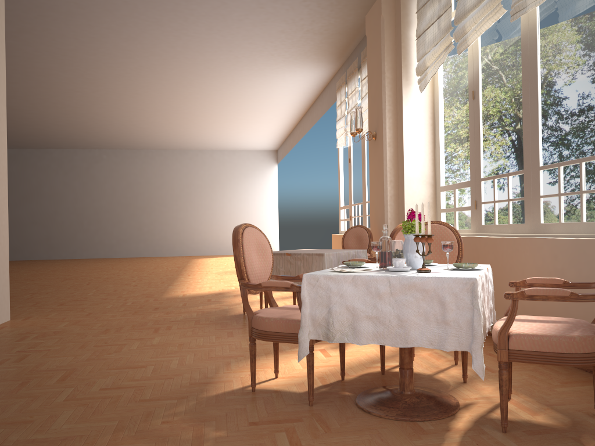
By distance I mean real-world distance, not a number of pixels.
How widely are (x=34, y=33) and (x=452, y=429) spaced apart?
836 cm

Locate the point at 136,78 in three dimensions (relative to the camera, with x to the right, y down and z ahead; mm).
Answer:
(-3220, -3031, 10327)

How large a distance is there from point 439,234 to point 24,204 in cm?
1854

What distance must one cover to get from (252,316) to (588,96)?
2.51m

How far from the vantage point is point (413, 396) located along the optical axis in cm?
253

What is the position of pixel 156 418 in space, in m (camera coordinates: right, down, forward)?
(-0.67, 0.90, 2.45)

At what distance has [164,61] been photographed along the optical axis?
9349 millimetres

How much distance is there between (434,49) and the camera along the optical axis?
4.95 metres

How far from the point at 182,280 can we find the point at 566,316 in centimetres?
741

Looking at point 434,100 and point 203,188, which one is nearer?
point 434,100

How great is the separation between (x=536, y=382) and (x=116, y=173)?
18211 mm

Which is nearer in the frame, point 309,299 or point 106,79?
point 309,299

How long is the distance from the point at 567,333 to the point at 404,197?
11.1 ft

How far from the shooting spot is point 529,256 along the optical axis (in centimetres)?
363

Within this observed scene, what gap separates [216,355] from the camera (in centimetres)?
367

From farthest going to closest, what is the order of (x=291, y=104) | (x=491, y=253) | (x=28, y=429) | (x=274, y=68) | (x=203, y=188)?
(x=203, y=188)
(x=291, y=104)
(x=274, y=68)
(x=491, y=253)
(x=28, y=429)

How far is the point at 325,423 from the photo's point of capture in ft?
7.70

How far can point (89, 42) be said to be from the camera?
835 centimetres

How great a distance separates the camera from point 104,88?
36.2ft

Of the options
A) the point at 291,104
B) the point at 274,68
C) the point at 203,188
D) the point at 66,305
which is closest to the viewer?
the point at 66,305

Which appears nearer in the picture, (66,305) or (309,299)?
(309,299)

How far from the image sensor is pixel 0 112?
5.25 meters

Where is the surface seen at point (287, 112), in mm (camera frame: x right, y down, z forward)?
(-254, -3079, 13631)
